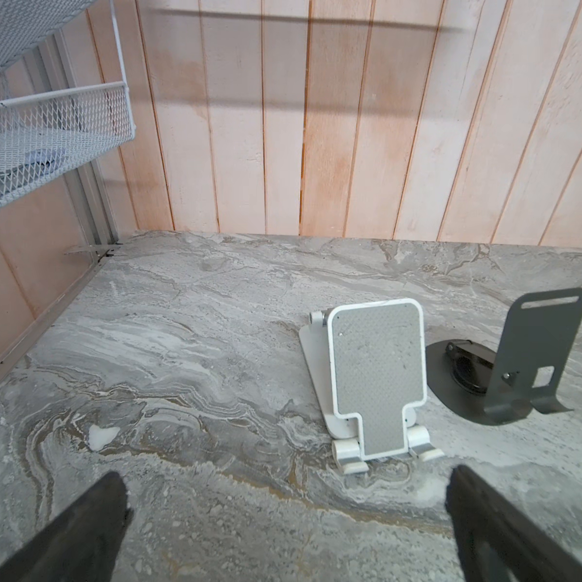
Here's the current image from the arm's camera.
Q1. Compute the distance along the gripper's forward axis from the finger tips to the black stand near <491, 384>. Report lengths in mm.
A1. 109 mm

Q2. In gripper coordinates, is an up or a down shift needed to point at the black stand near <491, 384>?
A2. down

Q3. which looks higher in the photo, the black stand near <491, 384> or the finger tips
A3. the black stand near <491, 384>

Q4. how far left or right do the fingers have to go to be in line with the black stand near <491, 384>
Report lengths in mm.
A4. 140 mm right

